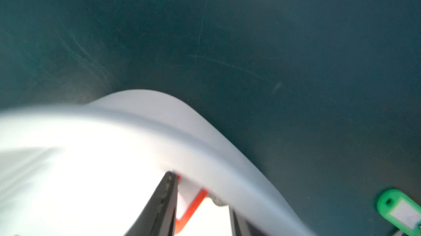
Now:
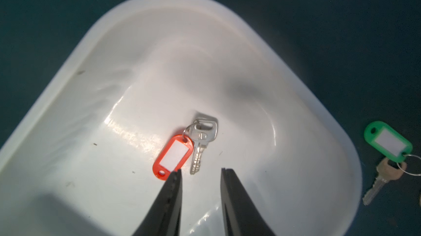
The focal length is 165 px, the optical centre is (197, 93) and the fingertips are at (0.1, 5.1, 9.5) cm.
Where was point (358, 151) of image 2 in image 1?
[369, 224]
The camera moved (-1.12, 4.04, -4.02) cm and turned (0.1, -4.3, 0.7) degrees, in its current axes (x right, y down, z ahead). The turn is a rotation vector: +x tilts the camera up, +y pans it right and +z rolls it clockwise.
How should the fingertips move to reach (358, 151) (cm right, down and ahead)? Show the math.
In image 1: (369, 224)
Lens distortion: small
Corrected for the turn = (369, 224) rotated by (-0.1, 4.3, -0.7) degrees = (399, 234)
Shift in y = 234 - 151 = 83 px
Pixels from centre = 234 - 93 = 141 px
Depth = (focal length * move down - pixels from centre * move ahead) / shift = (165 * 4.04 - 141 * (-4.02)) / 83 = (666.6 - (-566.82)) / 83 = 1233.42 / 83 = 14.9 cm
Right of the camera ~ 14.6 cm
Down from the camera ~ 4.9 cm
Offset = (right, down, depth) - fingertips = (14.6, 4.9, 14.9) - (0.1, 5.1, 9.5) = (14.5, -0.2, 5.4) cm
Between the fingers? no
